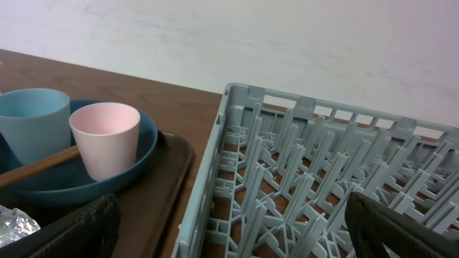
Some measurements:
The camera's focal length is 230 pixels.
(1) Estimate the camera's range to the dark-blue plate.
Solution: It's roughly 334 mm from the lens.
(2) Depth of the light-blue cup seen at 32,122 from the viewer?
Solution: Its depth is about 249 mm.
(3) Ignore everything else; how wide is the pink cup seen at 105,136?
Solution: About 69 mm, judging by the image.
